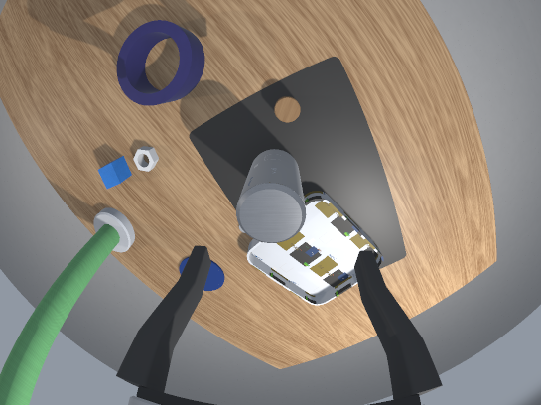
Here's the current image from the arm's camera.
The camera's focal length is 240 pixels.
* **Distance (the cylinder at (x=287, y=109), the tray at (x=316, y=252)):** 236 mm
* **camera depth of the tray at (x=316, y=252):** 388 mm
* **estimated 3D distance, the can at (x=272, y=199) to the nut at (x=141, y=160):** 233 mm
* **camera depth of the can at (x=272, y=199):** 211 mm
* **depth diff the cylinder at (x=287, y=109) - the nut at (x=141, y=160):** -60 mm
